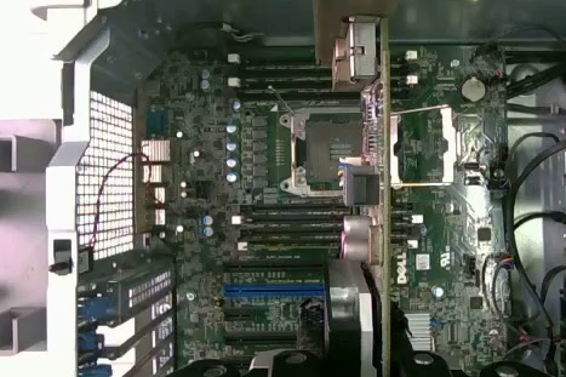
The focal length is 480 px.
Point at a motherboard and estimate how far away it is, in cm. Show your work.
Pixel: (252, 142)
Edge pixels: (153, 207), (501, 209)
Size in the image = sqrt((501 - 153)^2 + (209 - 207)^2) = 348 px
Physical size: about 29.2 cm
Depth = focal length * physical size / size in the image = 480 * 29.2 / 348 = 40.3 cm
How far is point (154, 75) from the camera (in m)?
0.391
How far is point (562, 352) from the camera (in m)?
0.360
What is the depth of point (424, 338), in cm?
39.8
